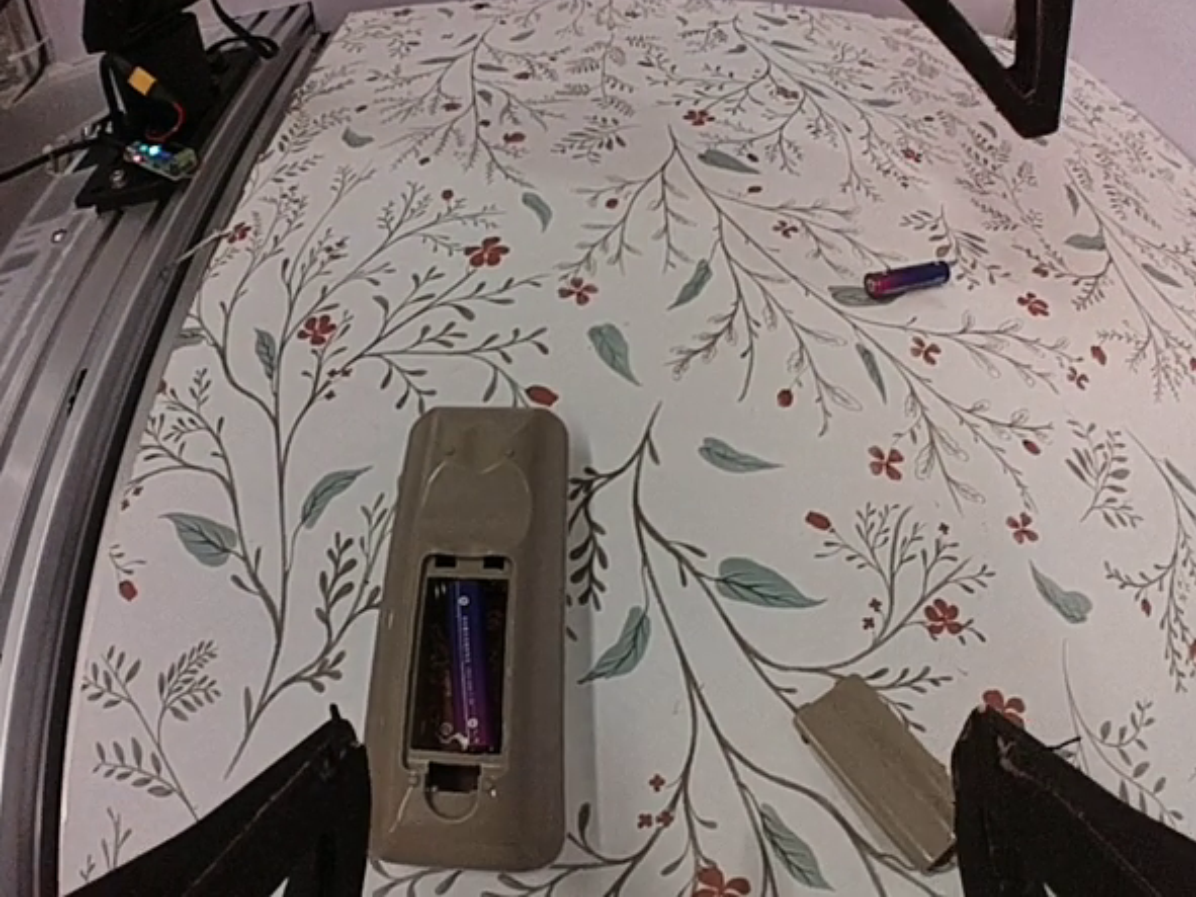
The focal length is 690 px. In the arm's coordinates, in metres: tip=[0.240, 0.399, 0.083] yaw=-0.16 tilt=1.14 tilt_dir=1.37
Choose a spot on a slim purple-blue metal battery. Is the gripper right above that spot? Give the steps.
Slim purple-blue metal battery: pixel (474, 734)
Where the gripper would land: (634, 812)
Offset right in the picture ≈ -0.038 m
Offset up in the picture ≈ 0.014 m
Picture right, in the arm's axes = (cos(yaw), sin(yaw)) = (cos(-0.16), sin(-0.16)) = (0.987, -0.159)
Picture up, in the arm's axes = (-sin(yaw), cos(yaw)) = (0.159, 0.987)
Move = offset right × picture right + offset up × picture up = -0.038 × (0.987, -0.159) + 0.014 × (0.159, 0.987) = (-0.035, 0.020) m
New position = tip + move = (0.240, 0.399) + (-0.035, 0.020) = (0.205, 0.419) m
Distance to move = √((-0.035)² + 0.020²) = 0.040 m
Lined up (within 0.02 m)? 0.040 ≥ 0.02, so no
